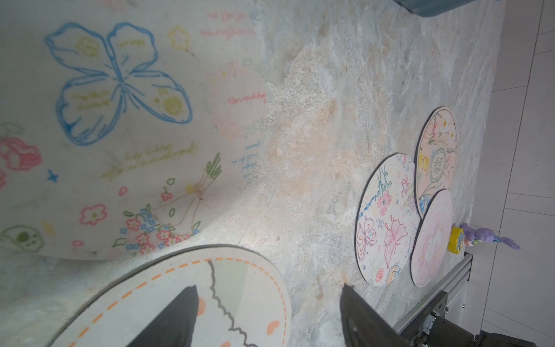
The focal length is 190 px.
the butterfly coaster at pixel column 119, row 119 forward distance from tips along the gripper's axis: 0.039 m.
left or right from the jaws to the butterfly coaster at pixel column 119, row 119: Left.
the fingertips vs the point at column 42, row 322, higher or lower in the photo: Higher.
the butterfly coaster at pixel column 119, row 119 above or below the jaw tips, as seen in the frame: Above.
